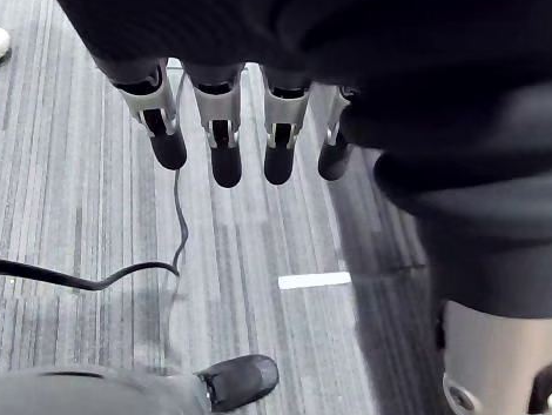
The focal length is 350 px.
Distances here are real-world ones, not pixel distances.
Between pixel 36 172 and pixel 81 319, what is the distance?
0.925ft

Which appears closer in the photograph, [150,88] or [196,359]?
[150,88]

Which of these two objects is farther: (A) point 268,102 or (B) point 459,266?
(A) point 268,102

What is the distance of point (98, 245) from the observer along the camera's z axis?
0.606 m

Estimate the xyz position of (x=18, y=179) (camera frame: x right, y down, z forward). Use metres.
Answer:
(-0.447, -0.047, 0.645)

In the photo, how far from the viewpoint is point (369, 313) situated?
601 mm

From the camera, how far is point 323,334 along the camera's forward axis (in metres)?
0.579

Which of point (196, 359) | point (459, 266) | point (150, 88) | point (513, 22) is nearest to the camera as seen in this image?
point (513, 22)

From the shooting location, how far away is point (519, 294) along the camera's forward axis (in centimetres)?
5.9

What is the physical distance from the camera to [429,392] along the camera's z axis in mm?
556

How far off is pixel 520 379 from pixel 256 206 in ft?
1.988

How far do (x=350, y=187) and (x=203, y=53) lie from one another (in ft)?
2.107

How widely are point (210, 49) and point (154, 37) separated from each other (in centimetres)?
1.2

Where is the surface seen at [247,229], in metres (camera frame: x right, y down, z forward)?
(-0.052, 0.042, 0.646)

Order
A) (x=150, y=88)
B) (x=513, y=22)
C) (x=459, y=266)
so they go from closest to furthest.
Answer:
1. (x=513, y=22)
2. (x=459, y=266)
3. (x=150, y=88)

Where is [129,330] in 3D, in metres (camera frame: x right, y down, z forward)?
(-0.226, 0.192, 0.550)

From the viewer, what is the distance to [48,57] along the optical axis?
768 mm

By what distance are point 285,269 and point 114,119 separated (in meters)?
0.443

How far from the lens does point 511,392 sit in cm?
7.1

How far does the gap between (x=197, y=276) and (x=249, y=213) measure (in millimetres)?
147

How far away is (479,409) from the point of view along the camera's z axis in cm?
7.7

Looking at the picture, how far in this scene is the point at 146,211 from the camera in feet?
2.102

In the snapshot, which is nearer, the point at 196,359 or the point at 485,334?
the point at 485,334
